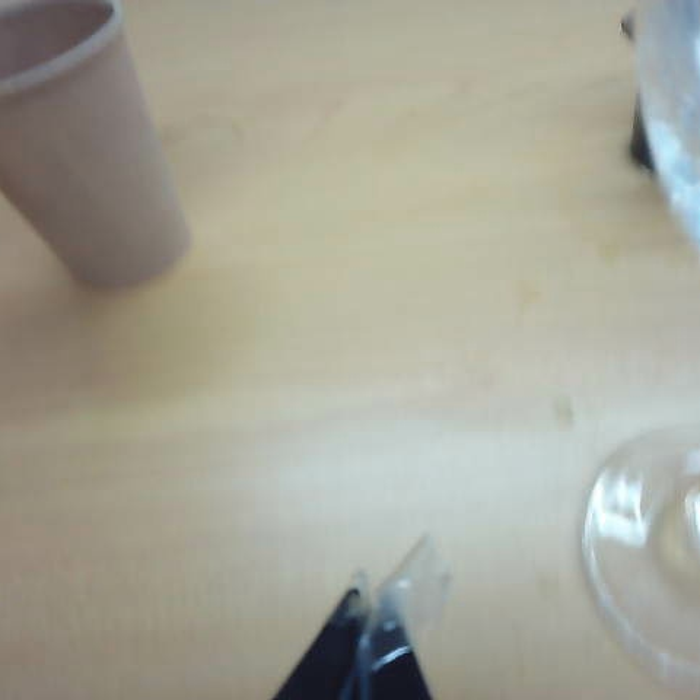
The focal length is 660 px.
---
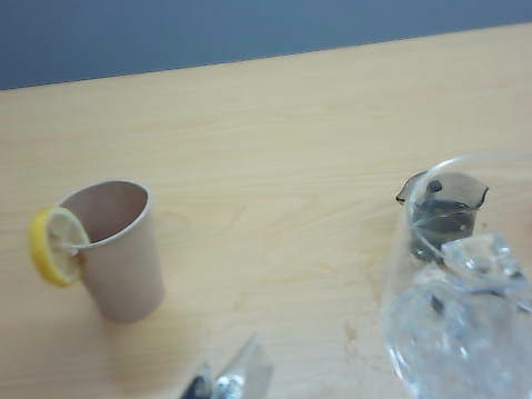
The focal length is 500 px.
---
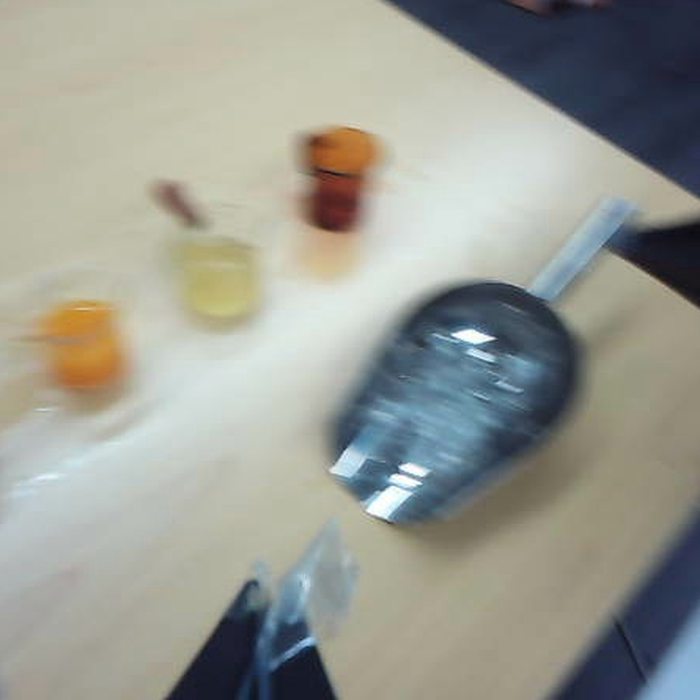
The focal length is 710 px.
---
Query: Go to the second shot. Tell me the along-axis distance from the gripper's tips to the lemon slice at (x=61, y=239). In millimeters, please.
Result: 212 mm
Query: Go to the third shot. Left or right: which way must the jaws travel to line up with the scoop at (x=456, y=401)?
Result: right
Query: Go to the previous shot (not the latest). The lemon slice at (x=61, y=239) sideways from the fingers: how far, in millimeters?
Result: left: 122 mm
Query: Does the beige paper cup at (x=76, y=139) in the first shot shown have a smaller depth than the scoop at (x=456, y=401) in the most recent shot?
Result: yes
